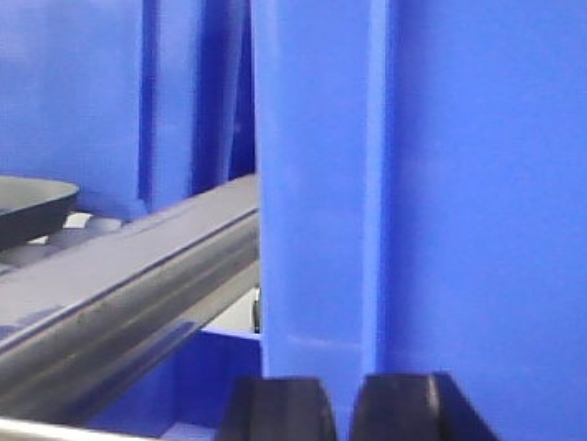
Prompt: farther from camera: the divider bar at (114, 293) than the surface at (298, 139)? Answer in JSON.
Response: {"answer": true}

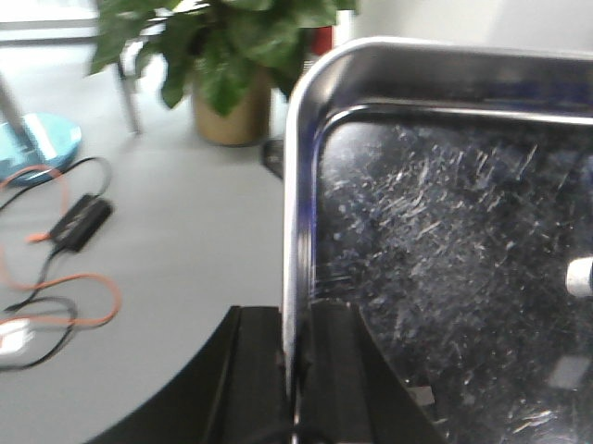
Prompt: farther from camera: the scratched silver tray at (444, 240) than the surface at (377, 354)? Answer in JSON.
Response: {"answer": true}

